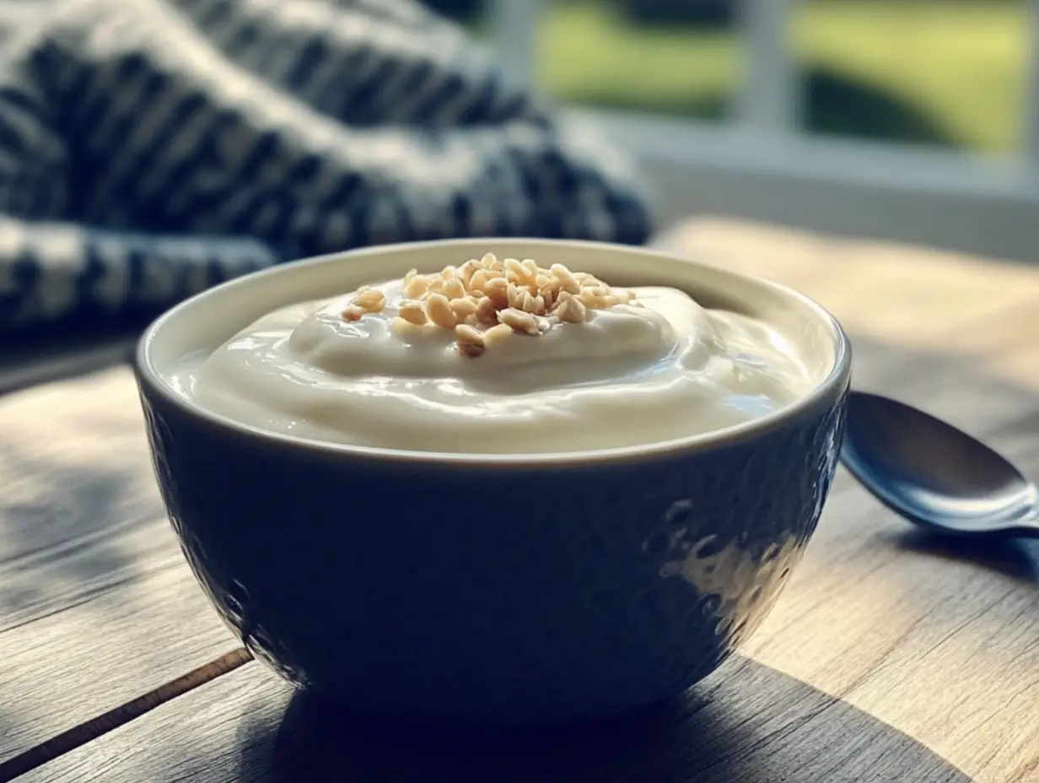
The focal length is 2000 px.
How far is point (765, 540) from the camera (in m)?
0.366
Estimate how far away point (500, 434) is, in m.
0.361
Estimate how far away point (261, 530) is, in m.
0.353
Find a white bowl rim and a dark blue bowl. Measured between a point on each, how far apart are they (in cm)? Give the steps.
White bowl rim: at (508, 461), depth ≈ 33.8 cm
Dark blue bowl: at (491, 526), depth ≈ 34.1 cm
Gap across the image ≈ 1.2 cm
Depth gap = 34.1 - 33.8 = 0.3 cm
Distance = √(gap across the image² + depth gap²) = √(1.2² + 0.3²) = 1.2 cm
